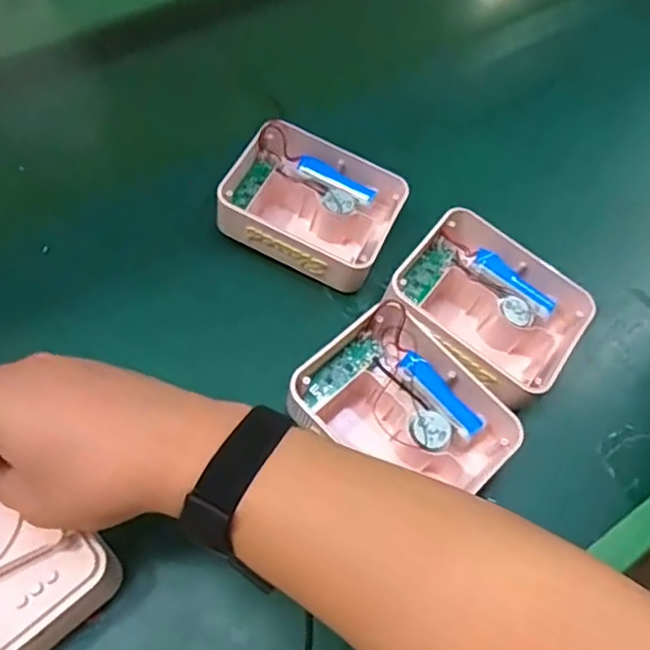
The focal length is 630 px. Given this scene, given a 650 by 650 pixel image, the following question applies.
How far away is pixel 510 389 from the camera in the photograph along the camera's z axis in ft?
1.387

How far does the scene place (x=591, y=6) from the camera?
703 millimetres

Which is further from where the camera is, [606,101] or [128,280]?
[128,280]

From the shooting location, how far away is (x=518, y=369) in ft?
1.497

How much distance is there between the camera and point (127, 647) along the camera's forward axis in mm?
358

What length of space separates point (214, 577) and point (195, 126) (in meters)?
0.519

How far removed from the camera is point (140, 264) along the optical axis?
741mm

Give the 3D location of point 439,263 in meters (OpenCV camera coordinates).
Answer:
(0.085, -0.046, 0.468)

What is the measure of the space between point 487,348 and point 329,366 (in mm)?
124

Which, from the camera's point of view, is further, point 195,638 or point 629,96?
point 629,96

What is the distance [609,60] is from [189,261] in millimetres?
518

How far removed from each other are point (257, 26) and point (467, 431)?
1.756 ft

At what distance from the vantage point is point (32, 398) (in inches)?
11.27

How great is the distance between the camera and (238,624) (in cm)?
36.3

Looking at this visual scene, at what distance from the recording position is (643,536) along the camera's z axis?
33.0cm

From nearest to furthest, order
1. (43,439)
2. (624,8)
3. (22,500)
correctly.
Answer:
(43,439) < (22,500) < (624,8)

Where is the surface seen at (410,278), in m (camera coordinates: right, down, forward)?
(0.063, -0.034, 0.461)

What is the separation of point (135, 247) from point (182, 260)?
0.201 ft

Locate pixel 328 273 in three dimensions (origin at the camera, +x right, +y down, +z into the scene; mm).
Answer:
(3, -38, 470)

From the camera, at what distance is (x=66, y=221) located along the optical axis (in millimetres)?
646

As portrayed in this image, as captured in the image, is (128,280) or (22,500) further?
(128,280)

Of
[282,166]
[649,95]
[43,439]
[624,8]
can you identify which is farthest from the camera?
[624,8]

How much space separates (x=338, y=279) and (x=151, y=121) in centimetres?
35.5
